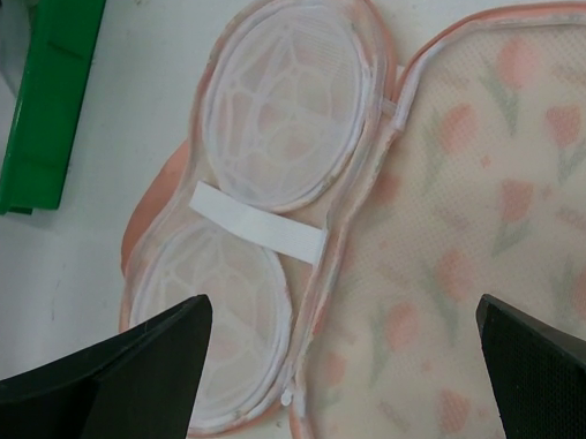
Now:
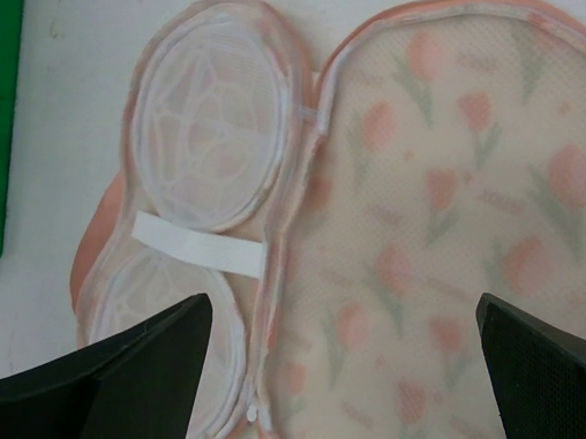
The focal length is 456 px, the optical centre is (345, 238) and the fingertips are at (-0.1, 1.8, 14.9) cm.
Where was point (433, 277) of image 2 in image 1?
[496, 288]
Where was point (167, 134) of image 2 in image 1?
[238, 110]
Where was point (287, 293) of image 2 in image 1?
[340, 283]
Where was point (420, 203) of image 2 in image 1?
[492, 211]
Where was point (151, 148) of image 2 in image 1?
[220, 121]
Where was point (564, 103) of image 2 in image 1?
out of view
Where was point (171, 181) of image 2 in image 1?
[235, 156]
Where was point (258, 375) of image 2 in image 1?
[299, 360]
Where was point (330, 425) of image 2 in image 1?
[364, 422]
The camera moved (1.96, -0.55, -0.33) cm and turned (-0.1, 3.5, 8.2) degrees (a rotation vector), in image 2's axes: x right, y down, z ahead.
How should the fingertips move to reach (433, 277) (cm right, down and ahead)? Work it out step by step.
Same point in image 1: (496, 288)
Lens distortion: small
Without the rotation = (496, 288) rotated by (0.1, -3.5, -8.2) degrees = (471, 267)
Parallax in x = 471 - 433 = 38 px
Pixels from centre = 471 - 345 = 126 px
Depth = (focal length * move right - pixels from centre * move ahead) / parallax = (456 * 1.96 - 126 * (-0.33)) / 38 = (893.76 - (-41.58)) / 38 = 935.34 / 38 = 24.6 cm
Right of the camera = (x - centre x) * depth / focal length = (433 - 345) * 24.6 / 456 = 4.7 cm
Down from the camera = (y - centre y) * depth / focal length = (277 - 238) * 24.6 / 456 = 2.1 cm
Offset = (right, down, depth) - fingertips = (4.7, 2.1, 24.6) - (-0.1, 1.8, 14.9) = (4.8, 0.3, 9.7) cm
Is that point where the fingertips would close? no
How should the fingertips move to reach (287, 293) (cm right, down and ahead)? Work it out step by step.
Same point in image 1: (340, 283)
Lens distortion: small
Without the rotation = (340, 283) rotated by (0.1, -3.5, -8.2) degrees = (319, 285)
Parallax in x = 319 - 287 = 32 px
Pixels from centre = 319 - 345 = -26 px
Depth = (focal length * move right - pixels from centre * move ahead) / parallax = (456 * 1.96 - (-26) * (-0.33)) / 32 = (893.76 - 8.58) / 32 = 885.18 / 32 = 27.7 cm
Right of the camera = (x - centre x) * depth / focal length = (287 - 345) * 27.7 / 456 = -3.5 cm
Down from the camera = (y - centre y) * depth / focal length = (293 - 238) * 27.7 / 456 = 3.3 cm
Offset = (right, down, depth) - fingertips = (-3.5, 3.3, 27.7) - (-0.1, 1.8, 14.9) = (-3.4, 1.5, 12.8) cm
Is that point where the fingertips would close? no
